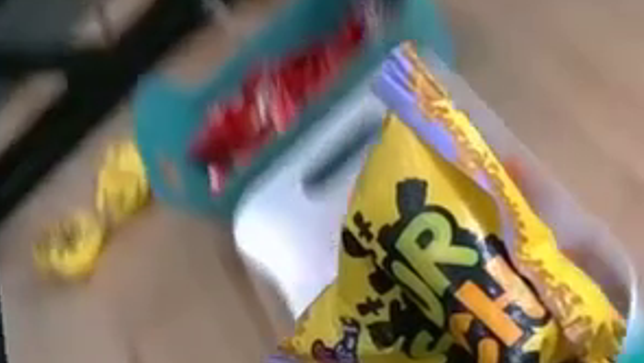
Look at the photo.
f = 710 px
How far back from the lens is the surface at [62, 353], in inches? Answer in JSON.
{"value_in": 22.5}

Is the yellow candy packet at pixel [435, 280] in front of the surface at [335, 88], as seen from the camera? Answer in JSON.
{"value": true}

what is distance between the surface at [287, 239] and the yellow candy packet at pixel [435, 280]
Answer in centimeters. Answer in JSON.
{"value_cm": 30.4}

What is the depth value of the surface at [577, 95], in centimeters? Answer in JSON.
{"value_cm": 39.1}

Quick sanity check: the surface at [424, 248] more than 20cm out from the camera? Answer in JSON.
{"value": false}

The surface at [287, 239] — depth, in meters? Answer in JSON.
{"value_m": 0.396}

